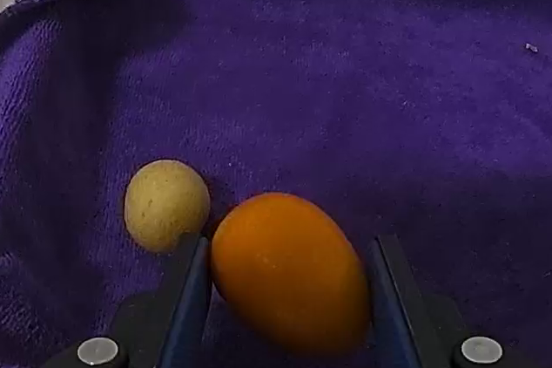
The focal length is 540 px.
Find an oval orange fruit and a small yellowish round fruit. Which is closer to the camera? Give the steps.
Oval orange fruit: at (292, 272), depth ≈ 10.7 cm
Small yellowish round fruit: at (164, 202), depth ≈ 13.6 cm
Depths: 10.7 < 13.6
Answer: oval orange fruit
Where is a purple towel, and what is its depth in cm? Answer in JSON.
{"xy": [382, 74], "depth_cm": 21.8}
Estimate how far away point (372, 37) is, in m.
0.23
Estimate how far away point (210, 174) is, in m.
0.17
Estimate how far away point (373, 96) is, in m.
0.21
